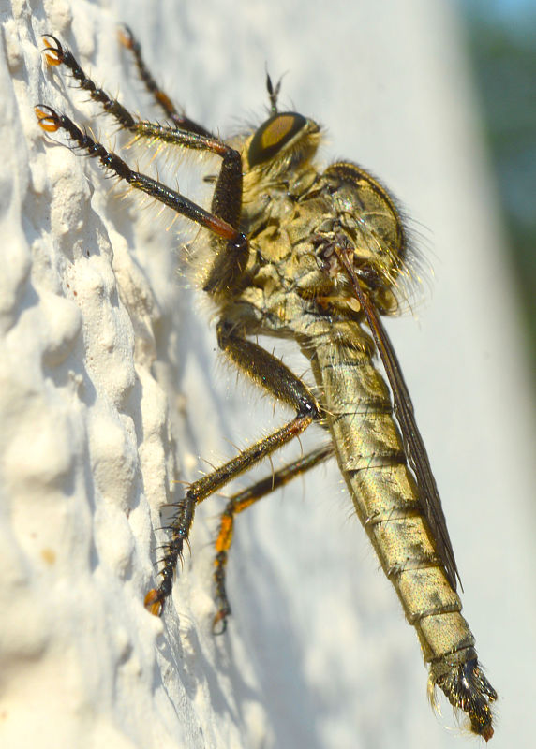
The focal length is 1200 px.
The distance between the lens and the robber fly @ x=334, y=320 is 1.6 in.
